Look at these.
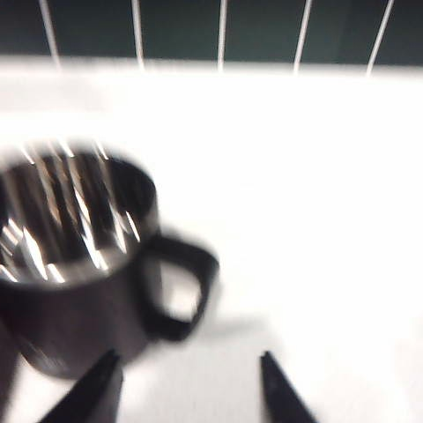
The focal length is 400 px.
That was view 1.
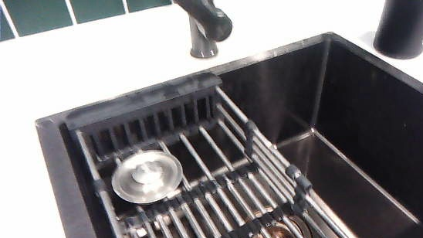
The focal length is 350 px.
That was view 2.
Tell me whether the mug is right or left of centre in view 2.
right
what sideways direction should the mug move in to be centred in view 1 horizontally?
right
